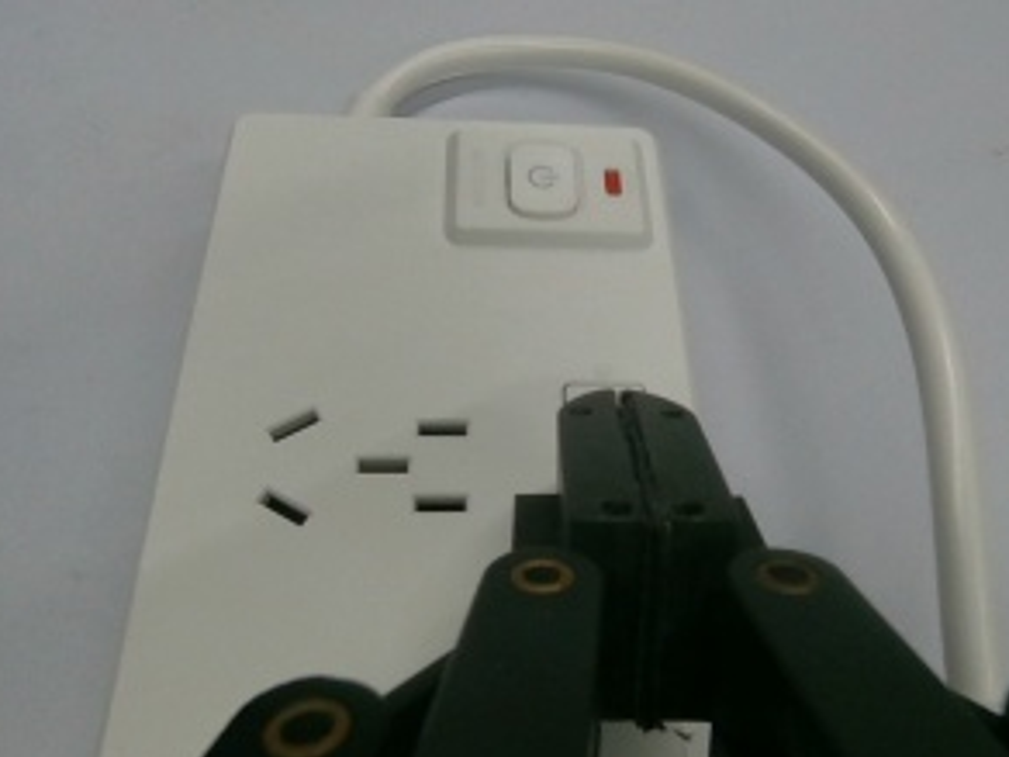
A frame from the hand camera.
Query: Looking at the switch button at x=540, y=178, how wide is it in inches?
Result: 0.5
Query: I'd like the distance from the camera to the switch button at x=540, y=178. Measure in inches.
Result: 5.6
